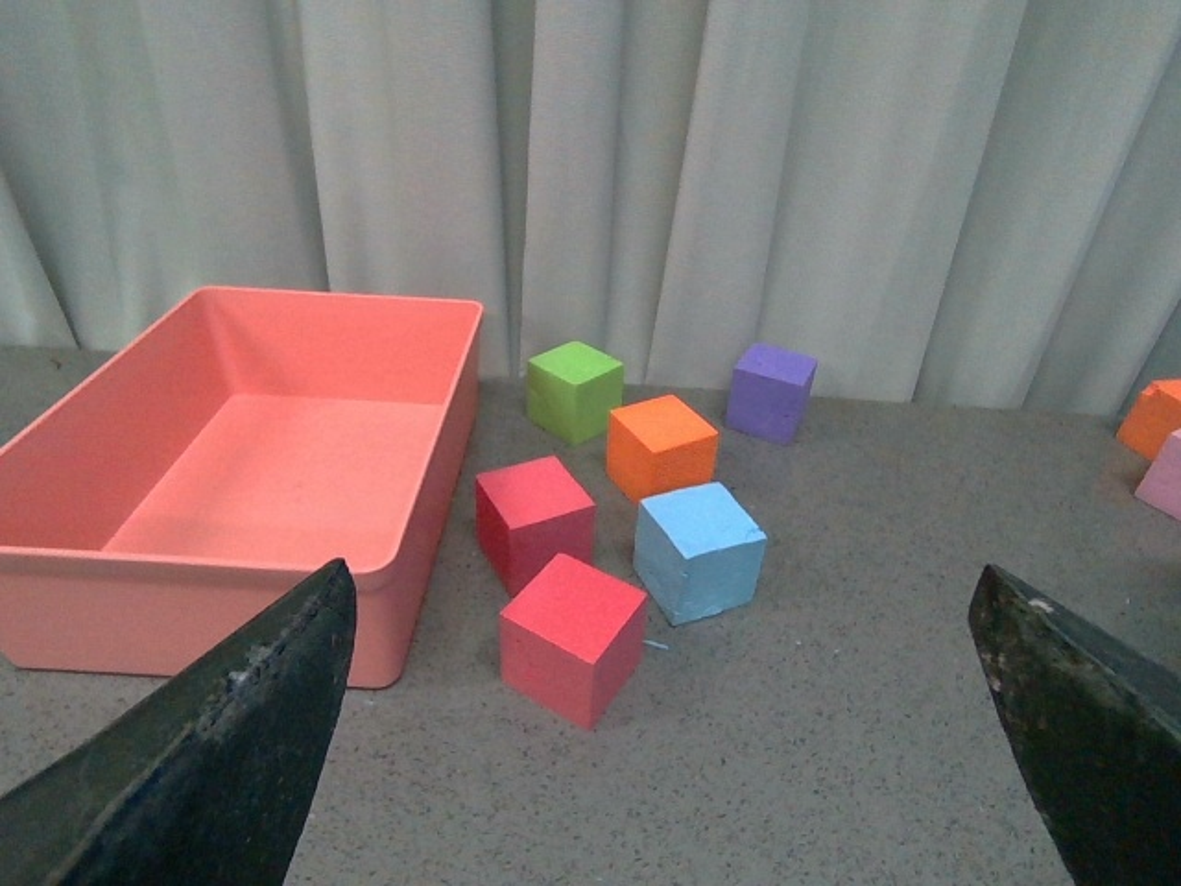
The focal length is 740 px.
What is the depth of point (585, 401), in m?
0.62
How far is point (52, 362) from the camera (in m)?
0.71
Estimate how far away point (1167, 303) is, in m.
0.67
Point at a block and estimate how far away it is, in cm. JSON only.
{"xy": [572, 628], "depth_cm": 38.5}
